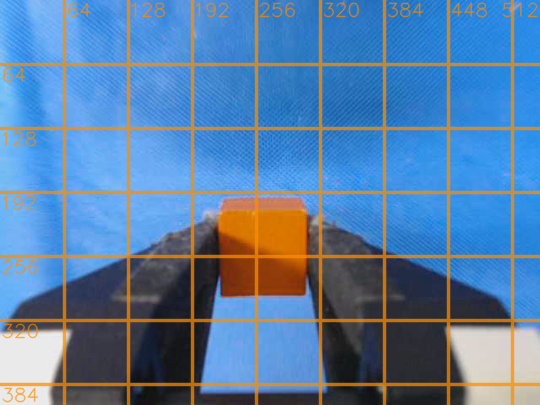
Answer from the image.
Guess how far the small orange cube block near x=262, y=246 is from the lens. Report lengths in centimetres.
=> around 15.3 cm
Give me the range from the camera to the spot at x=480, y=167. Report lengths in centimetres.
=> around 22.1 cm
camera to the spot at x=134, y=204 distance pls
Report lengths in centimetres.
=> around 22.2 cm
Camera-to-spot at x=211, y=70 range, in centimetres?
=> around 21.3 cm
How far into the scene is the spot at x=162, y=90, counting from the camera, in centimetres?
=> around 21.4 cm
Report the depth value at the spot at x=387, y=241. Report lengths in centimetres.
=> around 22.6 cm
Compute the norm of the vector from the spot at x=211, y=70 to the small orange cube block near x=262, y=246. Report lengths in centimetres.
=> around 9.0 cm
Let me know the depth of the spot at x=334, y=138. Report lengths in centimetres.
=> around 21.8 cm
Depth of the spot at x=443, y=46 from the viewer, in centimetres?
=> around 21.2 cm
